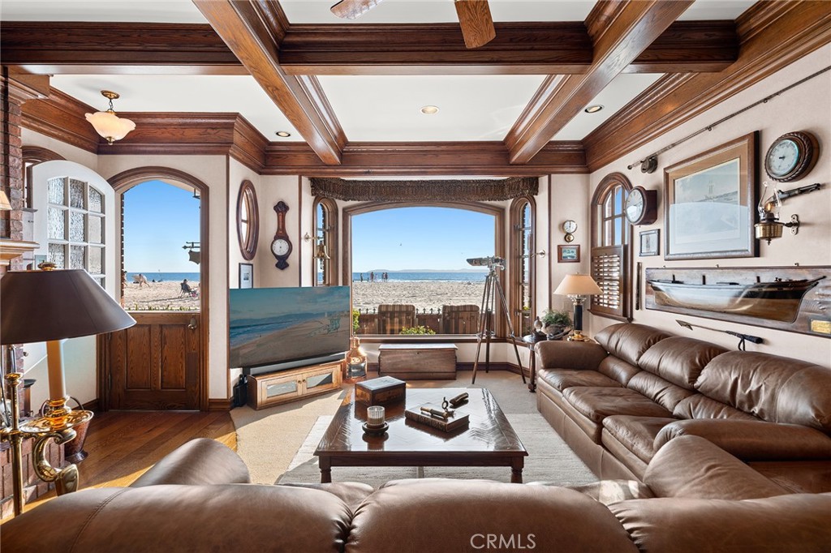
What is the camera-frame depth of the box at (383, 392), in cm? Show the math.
Edges: (354, 390), (405, 390)
Real size parallel to the image plane ≈ 38.7 cm
Apparent size = 405 - 354 = 51 px
Focal length ≈ 390 px
Distance from the camera = focal length × real size / apparent size = 390 × 38.7 / 51 = 295.9 cm
